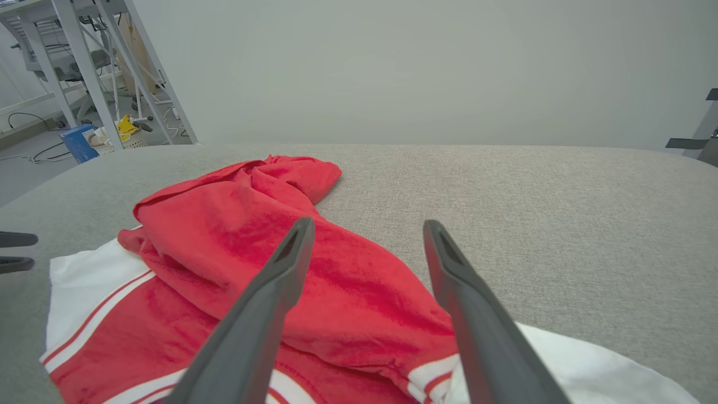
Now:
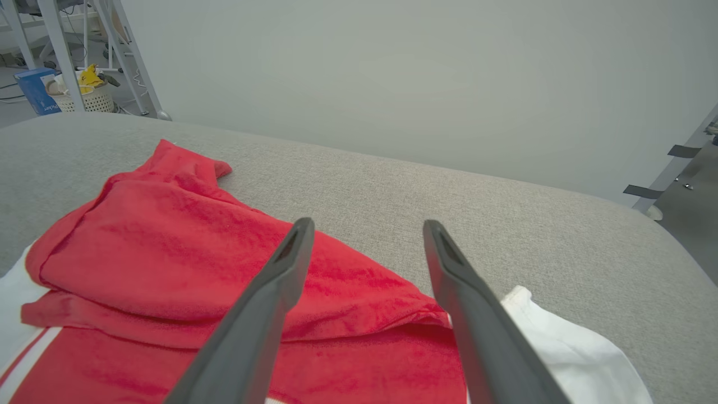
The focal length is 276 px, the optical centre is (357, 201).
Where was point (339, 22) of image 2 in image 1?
[355, 29]
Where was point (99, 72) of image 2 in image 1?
[133, 121]
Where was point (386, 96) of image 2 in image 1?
[408, 91]
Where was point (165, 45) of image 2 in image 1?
[197, 80]
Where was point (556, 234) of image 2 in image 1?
[611, 182]
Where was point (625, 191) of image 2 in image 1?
[668, 145]
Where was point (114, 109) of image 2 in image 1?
hidden
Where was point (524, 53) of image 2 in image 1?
[539, 25]
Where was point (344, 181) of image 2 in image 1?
[388, 166]
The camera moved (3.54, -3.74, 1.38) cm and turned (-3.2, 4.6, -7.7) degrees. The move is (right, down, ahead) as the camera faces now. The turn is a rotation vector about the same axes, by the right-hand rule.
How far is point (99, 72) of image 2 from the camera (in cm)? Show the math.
In image 1: (133, 121)
Lens distortion: too large to triangulate
Estimated depth ~ 123.1 cm
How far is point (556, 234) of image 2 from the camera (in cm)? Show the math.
In image 1: (611, 182)
Lens distortion: too large to triangulate
Estimated depth ~ 29.3 cm
